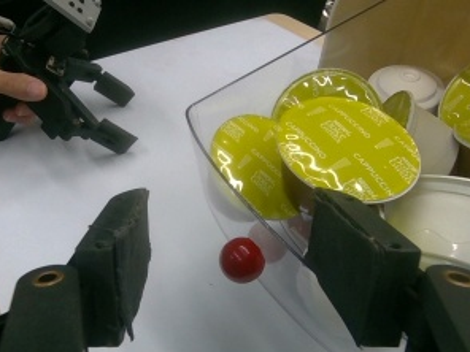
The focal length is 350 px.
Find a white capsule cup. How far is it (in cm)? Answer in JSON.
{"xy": [458, 214], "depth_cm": 11.9}
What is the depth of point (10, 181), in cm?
30.9
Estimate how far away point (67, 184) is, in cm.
30.9
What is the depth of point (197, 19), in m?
0.591
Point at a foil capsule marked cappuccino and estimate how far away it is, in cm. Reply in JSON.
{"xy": [345, 146], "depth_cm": 12.8}
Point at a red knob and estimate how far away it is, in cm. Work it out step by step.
Location: (240, 259)
Endpoints: (231, 239), (252, 281)
Apparent span = √((252 − 231)² + (281 − 239)²) = 47 px
Real span ≈ 1.7 cm
Depth = focal length × real span ÷ apparent span = 350 × 1.7 ÷ 47 = 12.7 cm
